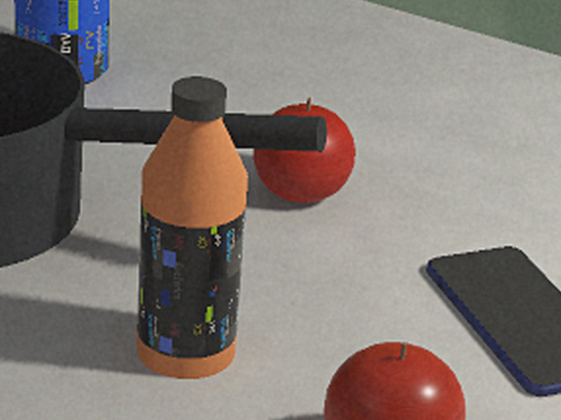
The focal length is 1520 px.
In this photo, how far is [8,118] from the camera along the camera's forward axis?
1.09m

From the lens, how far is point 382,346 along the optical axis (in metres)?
0.82

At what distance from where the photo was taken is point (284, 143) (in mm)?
925

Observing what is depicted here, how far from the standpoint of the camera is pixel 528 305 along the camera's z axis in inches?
38.34

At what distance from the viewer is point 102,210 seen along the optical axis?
1.05 m

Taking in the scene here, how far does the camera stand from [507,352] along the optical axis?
927 millimetres

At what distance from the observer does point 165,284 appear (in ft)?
2.83

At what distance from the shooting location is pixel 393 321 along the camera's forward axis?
962 mm

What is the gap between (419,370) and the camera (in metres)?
0.80
